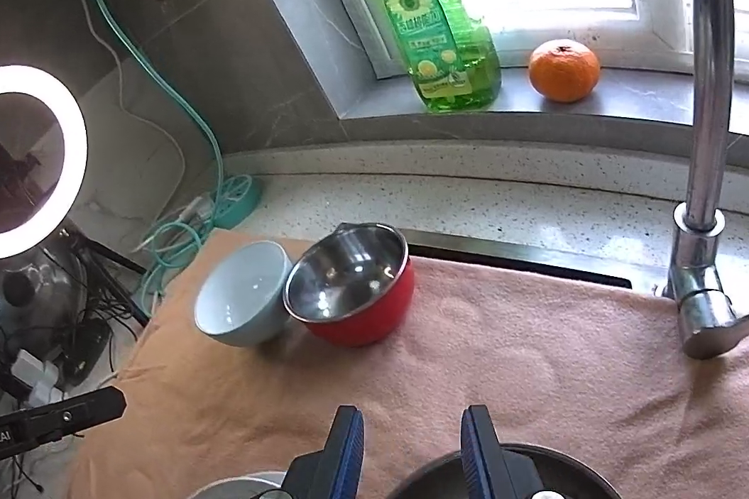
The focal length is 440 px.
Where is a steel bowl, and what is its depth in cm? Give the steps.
Position in the image: (351, 287)
Endpoints: (315, 334), (396, 230)
Span in the image = √((396 - 315)² + (334 - 230)²) = 132 px
Actual span ≈ 11.0 cm
Depth = focal length · actual span / span in the image = 440 · 11.0 / 132 = 36.7 cm
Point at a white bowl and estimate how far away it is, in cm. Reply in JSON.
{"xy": [248, 294], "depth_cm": 42.2}
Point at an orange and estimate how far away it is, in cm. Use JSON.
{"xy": [564, 69], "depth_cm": 35.8}
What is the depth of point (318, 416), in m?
0.34
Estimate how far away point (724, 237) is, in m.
0.34
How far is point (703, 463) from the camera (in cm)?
21.4
